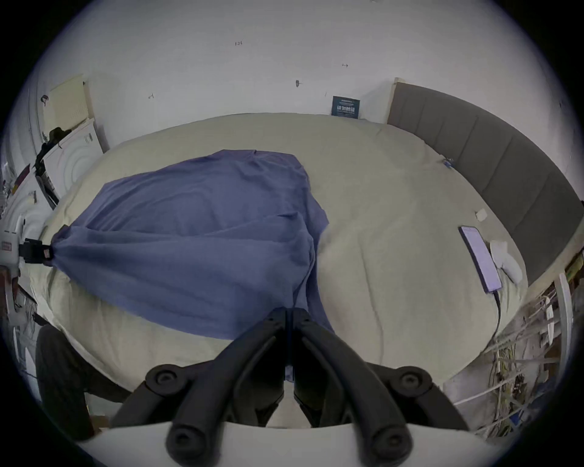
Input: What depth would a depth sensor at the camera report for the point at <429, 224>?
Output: 0.260 m.
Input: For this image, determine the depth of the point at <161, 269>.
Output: 0.175 m.
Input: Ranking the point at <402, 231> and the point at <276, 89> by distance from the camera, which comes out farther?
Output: The point at <276, 89>.
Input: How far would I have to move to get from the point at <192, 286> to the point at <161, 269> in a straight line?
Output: 0.054 m.
